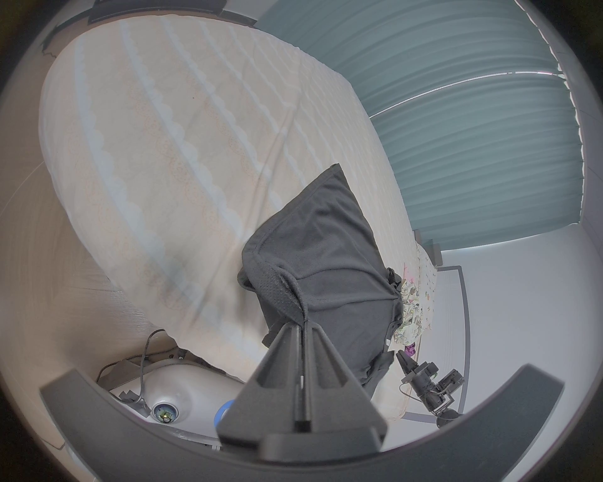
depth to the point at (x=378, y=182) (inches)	26.0
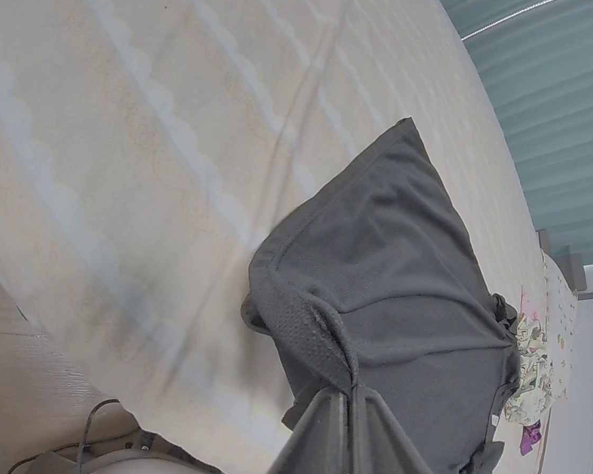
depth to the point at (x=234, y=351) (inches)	6.2
